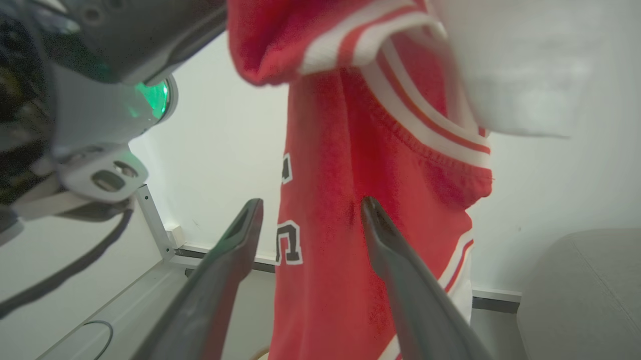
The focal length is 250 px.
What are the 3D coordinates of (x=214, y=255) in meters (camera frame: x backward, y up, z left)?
(-0.080, -0.018, 0.035)

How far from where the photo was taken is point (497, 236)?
21.61 inches

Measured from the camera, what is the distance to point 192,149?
77.1 cm

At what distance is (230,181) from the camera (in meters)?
0.771

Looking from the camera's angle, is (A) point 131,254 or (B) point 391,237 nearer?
(B) point 391,237

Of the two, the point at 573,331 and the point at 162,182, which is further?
the point at 162,182

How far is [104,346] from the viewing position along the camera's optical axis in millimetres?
665

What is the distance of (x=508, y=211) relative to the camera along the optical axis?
52.0 centimetres

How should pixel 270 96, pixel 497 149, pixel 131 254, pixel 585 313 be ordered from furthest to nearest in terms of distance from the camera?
pixel 131 254 > pixel 270 96 > pixel 497 149 > pixel 585 313

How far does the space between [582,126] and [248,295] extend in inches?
35.75

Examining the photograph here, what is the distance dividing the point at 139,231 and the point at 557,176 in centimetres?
111.4

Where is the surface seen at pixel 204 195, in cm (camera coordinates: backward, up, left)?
(-83.6, 1.3, 39.9)

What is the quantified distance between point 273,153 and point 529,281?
2.091ft

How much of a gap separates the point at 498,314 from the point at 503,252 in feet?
0.591

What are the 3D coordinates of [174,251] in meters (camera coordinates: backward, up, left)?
(-0.899, -0.195, 0.545)

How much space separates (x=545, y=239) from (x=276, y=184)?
65.7cm

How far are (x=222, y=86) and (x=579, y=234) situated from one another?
81.9 cm

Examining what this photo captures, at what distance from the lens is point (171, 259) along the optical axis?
2.915 ft

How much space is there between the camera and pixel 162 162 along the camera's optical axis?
0.841 metres

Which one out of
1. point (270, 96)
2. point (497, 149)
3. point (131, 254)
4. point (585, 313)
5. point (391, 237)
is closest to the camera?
point (391, 237)

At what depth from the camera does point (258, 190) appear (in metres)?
0.743

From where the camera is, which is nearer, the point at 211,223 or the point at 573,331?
the point at 573,331

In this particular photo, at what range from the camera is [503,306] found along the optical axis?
1.994 ft
